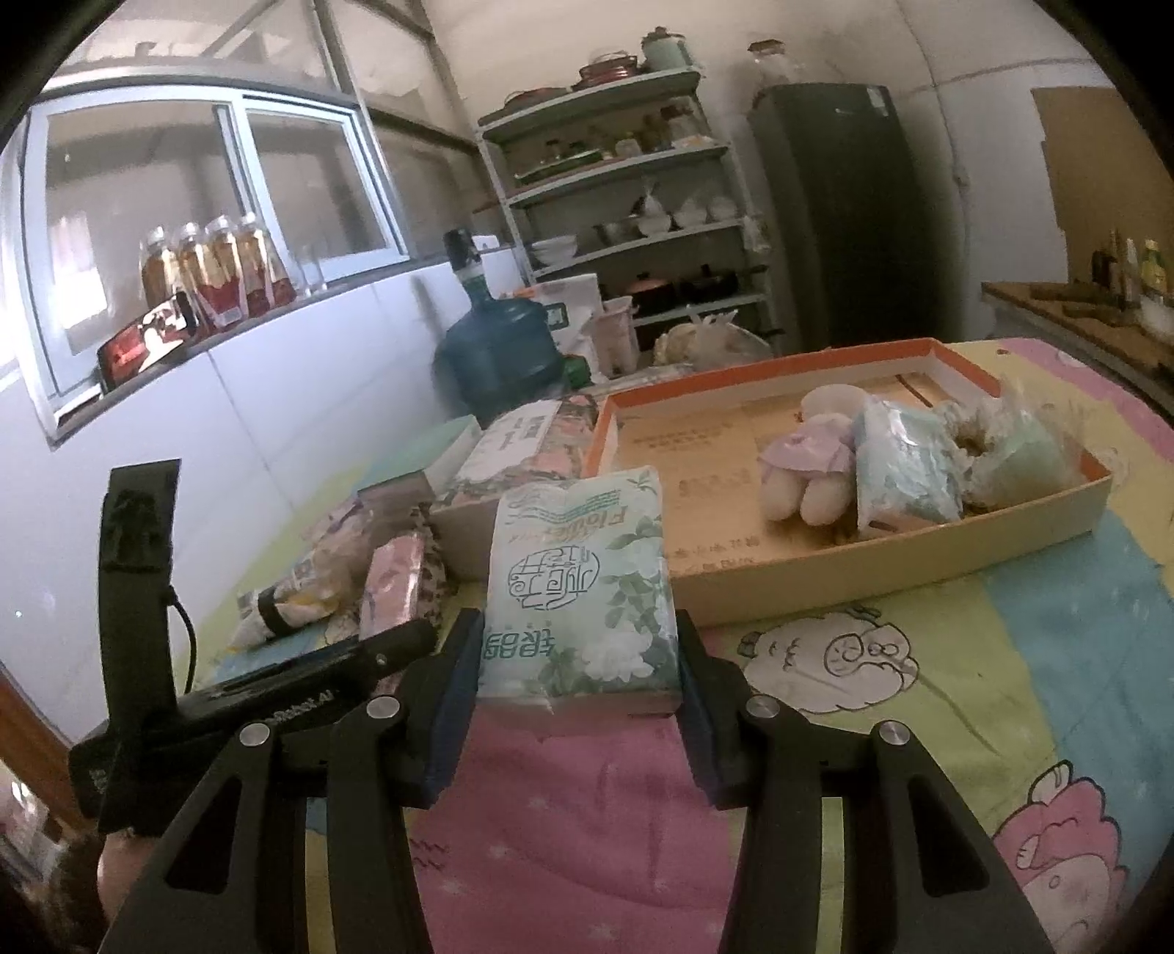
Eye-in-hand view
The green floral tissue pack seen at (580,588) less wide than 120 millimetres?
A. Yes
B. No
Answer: A. Yes
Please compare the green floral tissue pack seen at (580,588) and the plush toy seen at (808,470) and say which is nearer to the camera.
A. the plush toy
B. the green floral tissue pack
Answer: B. the green floral tissue pack
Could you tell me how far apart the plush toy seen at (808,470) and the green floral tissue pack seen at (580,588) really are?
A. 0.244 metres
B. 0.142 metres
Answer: B. 0.142 metres
